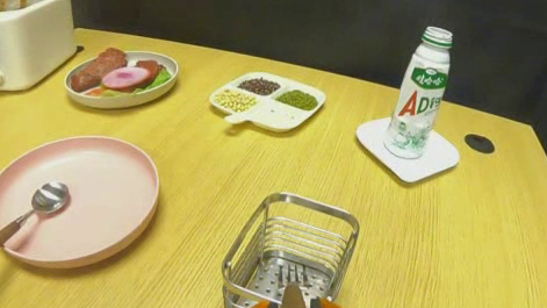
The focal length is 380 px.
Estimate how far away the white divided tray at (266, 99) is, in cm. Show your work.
True span: about 17.4 cm
Opposite edges: (212, 92), (319, 110)
Span in the image = sqrt((319 - 212)^2 + (110 - 92)^2) = 109 px
Depth = focal length * true span / span in the image = 380 * 17.4 / 109 = 60.7 cm
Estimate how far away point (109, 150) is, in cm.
43.2
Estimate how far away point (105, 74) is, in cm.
60.4
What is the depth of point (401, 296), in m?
0.314
